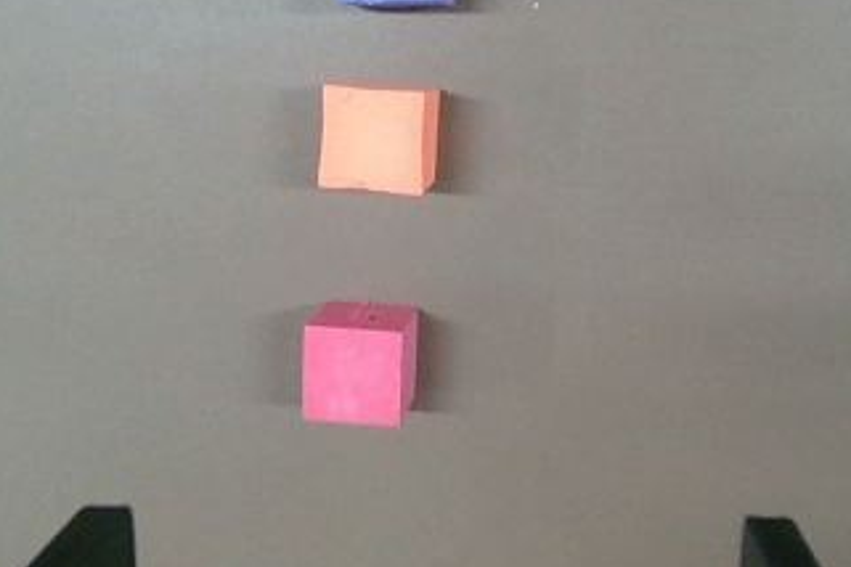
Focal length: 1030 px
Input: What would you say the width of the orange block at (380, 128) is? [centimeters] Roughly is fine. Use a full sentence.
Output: The real width of the orange block at (380, 128) is roughly 7 centimeters.
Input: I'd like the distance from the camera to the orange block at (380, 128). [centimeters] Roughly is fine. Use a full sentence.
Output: In this image, the depth of the orange block at (380, 128) is roughly 59 centimeters.
